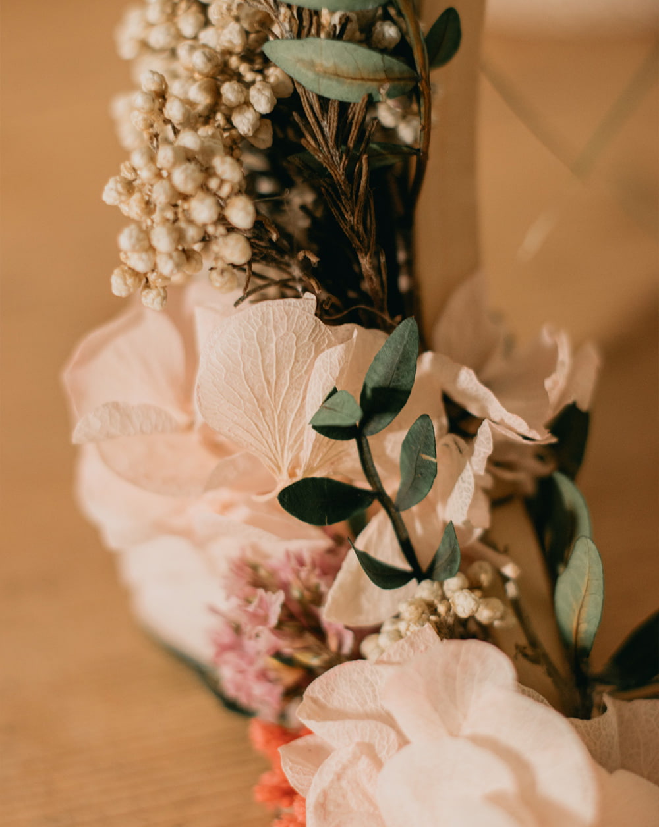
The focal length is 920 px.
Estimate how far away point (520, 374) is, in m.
0.164
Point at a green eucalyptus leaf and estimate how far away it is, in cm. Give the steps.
Position in the image: (341, 68)
Opposite edges: (263, 51), (414, 83)
Span in the image = sqrt((414 - 263)^2 + (83 - 51)^2) = 154 px
Physical span ≈ 2.1 cm
Depth = focal length * physical span / span in the image = 920 * 2.1 / 154 = 12.5 cm
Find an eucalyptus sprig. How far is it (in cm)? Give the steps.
Position in the image: (412, 462)
Opposite edges: (385, 586), (400, 323)
Span in the image = sqrt((400 - 385)^2 + (586 - 323)^2) = 263 px
Physical span ≈ 3.8 cm
Depth = focal length * physical span / span in the image = 920 * 3.8 / 263 = 13.3 cm
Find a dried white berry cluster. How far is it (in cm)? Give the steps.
Position in the image: (442, 610)
Opposite edges: (362, 641), (491, 580)
Span in the image = sqrt((491 - 362)^2 + (641 - 580)^2) = 143 px
Physical span ≈ 2.2 cm
Depth = focal length * physical span / span in the image = 920 * 2.2 / 143 = 14.2 cm
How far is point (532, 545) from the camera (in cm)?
17.1
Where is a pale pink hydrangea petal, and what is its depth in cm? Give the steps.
Position in the image: (264, 380)
Opposite edges: (254, 452), (274, 302)
Span in the image = sqrt((274 - 254)^2 + (452 - 302)^2) = 151 px
Physical span ≈ 2.2 cm
Depth = focal length * physical span / span in the image = 920 * 2.2 / 151 = 13.4 cm
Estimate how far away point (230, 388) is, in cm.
13.4
